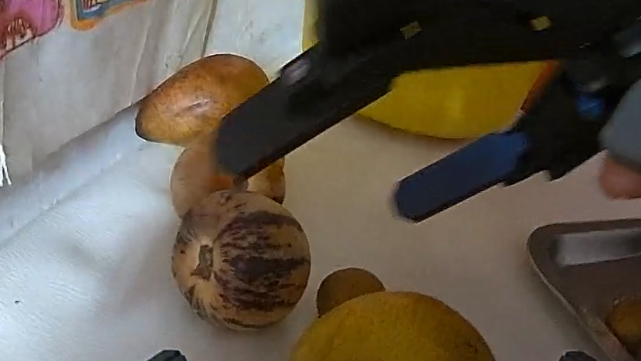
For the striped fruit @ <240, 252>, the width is 1.9 inches.
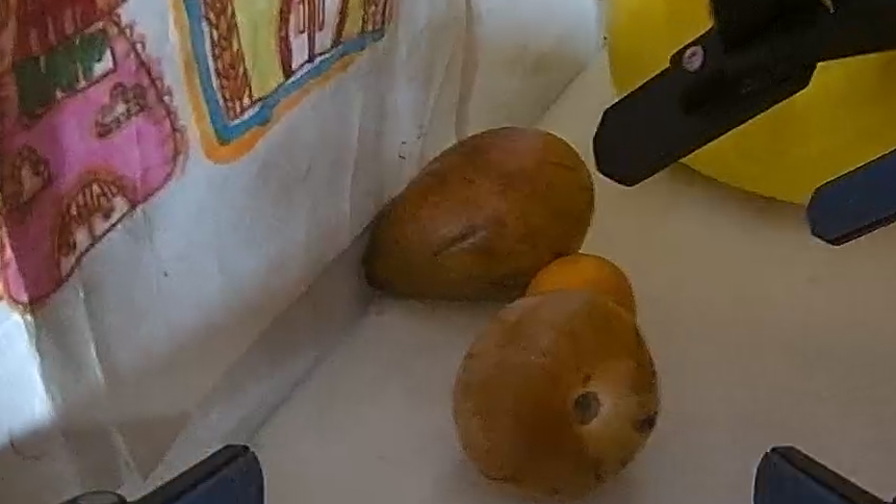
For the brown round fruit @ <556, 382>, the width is 1.9 inches.
